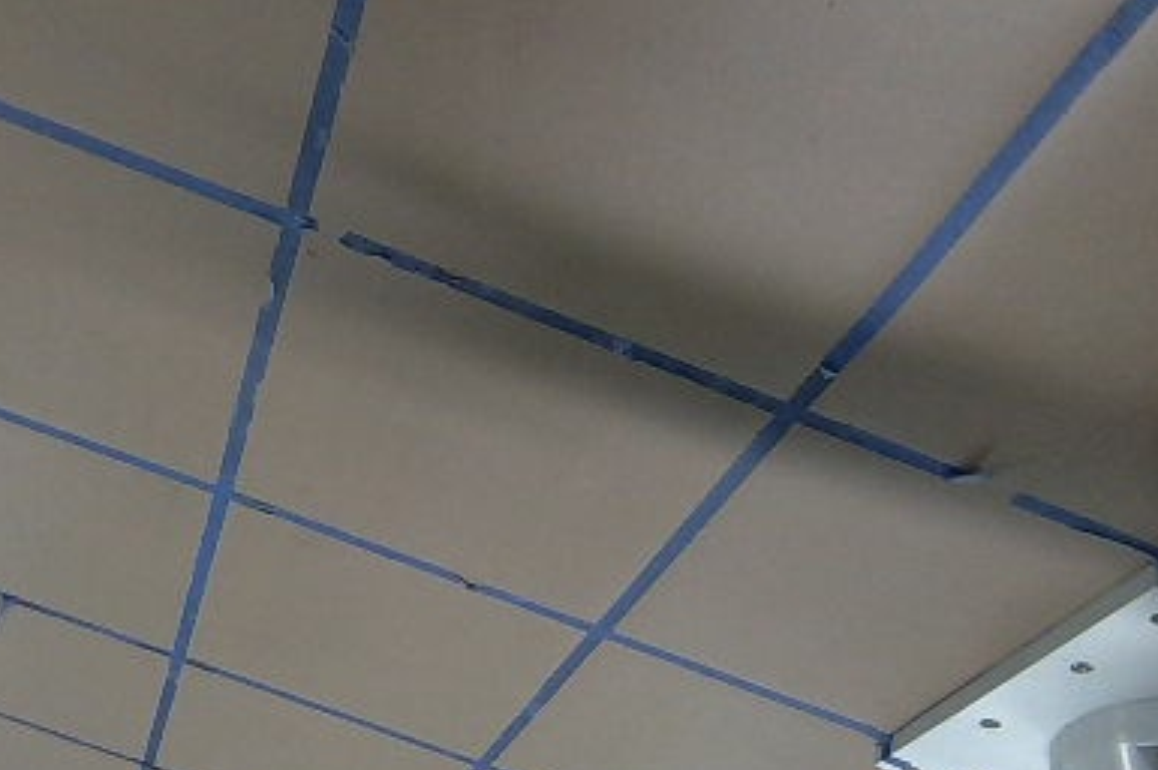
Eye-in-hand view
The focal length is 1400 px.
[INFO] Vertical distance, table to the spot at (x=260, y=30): 0.0 cm
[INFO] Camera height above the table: 42.4 cm
